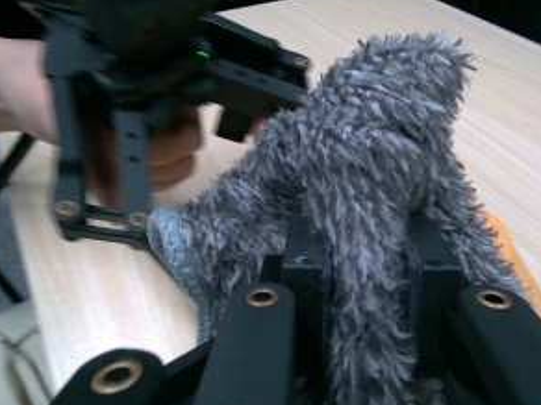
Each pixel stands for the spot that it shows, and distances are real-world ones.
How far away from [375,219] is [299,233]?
0.052 feet

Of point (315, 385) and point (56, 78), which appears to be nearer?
point (315, 385)

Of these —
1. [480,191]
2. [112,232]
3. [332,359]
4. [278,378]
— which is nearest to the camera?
[278,378]

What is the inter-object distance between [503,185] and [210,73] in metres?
0.247

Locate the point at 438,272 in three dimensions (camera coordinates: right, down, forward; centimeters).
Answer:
(3.0, 1.2, 6.8)

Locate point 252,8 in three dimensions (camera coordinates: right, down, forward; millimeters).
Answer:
(-24, -279, 582)

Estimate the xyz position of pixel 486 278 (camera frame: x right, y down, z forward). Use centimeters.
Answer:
(4.9, 1.7, 8.7)

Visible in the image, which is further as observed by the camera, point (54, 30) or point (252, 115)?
point (252, 115)

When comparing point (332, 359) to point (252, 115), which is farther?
point (252, 115)

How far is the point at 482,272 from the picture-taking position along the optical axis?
87 mm

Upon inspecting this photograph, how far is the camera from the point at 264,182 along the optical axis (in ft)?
0.312

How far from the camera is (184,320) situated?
0.768 feet

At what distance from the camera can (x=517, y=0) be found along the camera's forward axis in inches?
49.65

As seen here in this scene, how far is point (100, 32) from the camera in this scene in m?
0.159

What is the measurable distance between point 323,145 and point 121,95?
0.114 metres

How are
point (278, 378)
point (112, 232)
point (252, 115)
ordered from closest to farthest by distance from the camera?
point (278, 378) < point (112, 232) < point (252, 115)

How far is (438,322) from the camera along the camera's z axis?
0.232 ft

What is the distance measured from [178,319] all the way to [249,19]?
447 mm

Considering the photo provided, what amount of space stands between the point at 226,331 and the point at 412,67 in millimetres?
66

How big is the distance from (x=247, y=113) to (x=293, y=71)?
0.033m

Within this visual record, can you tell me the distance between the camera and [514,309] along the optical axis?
0.201 ft

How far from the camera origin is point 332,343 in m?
0.075

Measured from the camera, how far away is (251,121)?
203 millimetres
